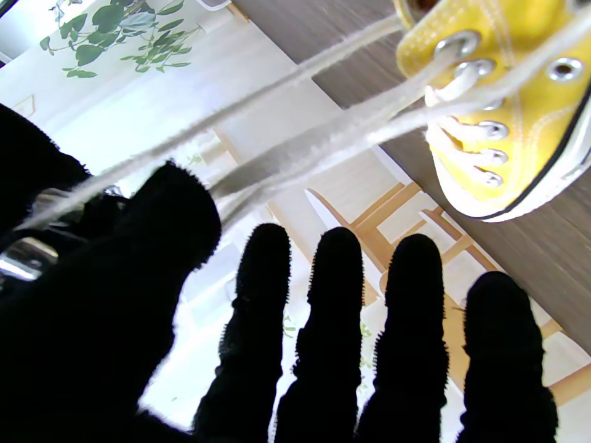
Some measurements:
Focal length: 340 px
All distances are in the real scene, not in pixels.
Question: Tell me the distance between pixel x=261, y=141 and pixel x=77, y=129.
Answer: 34.9 cm

Question: Find the difference in distance from the camera, pixel x=162, y=387 versus pixel x=581, y=233.
Answer: 22.8 cm

Question: Would you say pixel x=279, y=122 lies more than 30 cm from where the camera is? Answer yes or no.
Answer: yes

Question: i need the depth for pixel x=261, y=141
Answer: 49.0 cm

Question: Pixel x=18, y=277 closer than 20 cm to the lens? Answer yes or no.
Answer: yes

Question: Could you work out the distance between pixel x=482, y=47 and pixel x=581, y=233?
Answer: 15.8 cm

Question: Please report the distance between the lens and pixel x=77, y=129.
Answer: 60.8 cm

